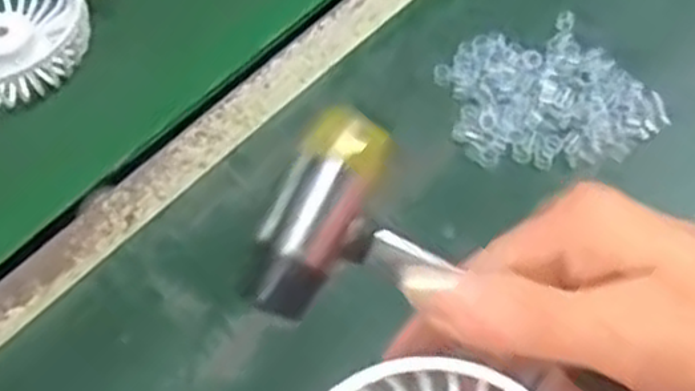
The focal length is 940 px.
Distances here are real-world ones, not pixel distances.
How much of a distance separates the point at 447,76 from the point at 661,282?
223 millimetres

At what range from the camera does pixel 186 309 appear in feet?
1.316

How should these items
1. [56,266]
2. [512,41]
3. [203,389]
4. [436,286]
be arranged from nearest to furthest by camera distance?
1. [436,286]
2. [203,389]
3. [56,266]
4. [512,41]

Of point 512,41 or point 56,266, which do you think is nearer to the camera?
point 56,266

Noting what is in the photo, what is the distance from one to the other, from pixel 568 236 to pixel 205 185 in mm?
210

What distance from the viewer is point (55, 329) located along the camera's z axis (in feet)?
1.323

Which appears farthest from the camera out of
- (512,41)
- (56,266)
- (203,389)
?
(512,41)

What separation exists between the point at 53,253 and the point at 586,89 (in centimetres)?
25.9

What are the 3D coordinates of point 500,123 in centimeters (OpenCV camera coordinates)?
(7.2, -3.4, 44.2)

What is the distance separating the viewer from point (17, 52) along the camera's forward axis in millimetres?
484

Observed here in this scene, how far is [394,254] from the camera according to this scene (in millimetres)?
275

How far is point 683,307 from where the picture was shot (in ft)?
0.833

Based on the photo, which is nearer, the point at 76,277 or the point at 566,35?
the point at 76,277

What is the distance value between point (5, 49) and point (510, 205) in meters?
0.268

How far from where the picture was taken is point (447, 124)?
0.446m

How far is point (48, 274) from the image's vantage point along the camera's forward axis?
42.0cm

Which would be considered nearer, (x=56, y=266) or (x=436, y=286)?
(x=436, y=286)

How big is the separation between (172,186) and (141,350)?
84mm

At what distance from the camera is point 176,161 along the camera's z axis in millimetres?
449

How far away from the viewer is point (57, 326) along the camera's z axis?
404mm

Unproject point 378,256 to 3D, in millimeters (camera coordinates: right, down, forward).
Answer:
(9, 18, 276)

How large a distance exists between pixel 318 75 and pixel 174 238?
0.115 m

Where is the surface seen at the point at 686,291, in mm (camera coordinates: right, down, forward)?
(92, 26, 255)
